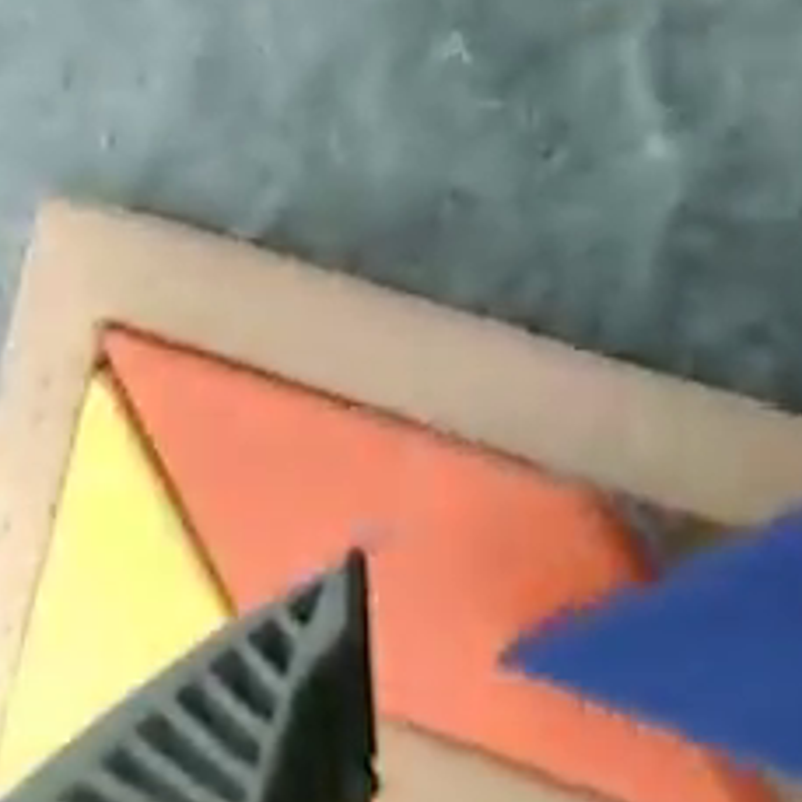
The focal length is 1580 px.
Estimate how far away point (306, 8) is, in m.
0.141
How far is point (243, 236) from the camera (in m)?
0.146
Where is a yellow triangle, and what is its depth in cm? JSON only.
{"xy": [124, 593], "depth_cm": 15.4}
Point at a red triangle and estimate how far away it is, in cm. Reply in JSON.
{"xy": [288, 474], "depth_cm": 14.7}
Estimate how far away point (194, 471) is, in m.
0.150
